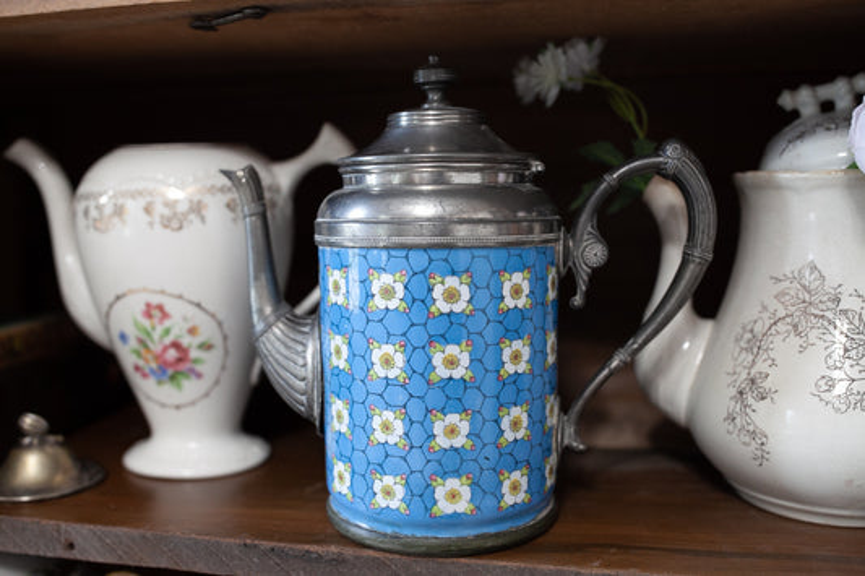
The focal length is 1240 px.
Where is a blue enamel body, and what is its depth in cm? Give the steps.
Location: (440, 388)
Opposite edges: (437, 249), (443, 534)
Apparent size = √((443 − 437)² + (534 − 249)²) = 285 px
Real size ≈ 14.6 cm
Distance from the camera = focal length × real size / apparent size = 1240 × 14.6 / 285 = 63.5 cm
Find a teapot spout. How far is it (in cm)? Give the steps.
Location: (278, 315)
Opposite edges: (239, 172), (317, 425)
Apparent size = √((317 − 239)² + (425 − 172)²) = 265 px
Real size ≈ 14.9 cm
Distance from the camera = focal length × real size / apparent size = 1240 × 14.9 / 265 = 69.7 cm
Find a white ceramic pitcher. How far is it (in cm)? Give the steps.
Location: (171, 284)
Opposite edges: (148, 145), (200, 476)
Apparent size = √((200 − 148)² + (476 − 145)²) = 335 px
Real size ≈ 20.3 cm
Distance from the camera = focal length × real size / apparent size = 1240 × 20.3 / 335 = 75.1 cm
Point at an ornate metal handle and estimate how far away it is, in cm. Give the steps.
Location: (682, 279)
Opposite edges: (572, 448), (685, 146)
Apparent size = √((685 − 572)² + (448 − 146)²) = 322 px
Real size ≈ 17.3 cm
Distance from the camera = focal length × real size / apparent size = 1240 × 17.3 / 322 = 66.6 cm
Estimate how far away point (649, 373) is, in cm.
71.7
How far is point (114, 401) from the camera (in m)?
0.923
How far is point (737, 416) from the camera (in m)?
0.664
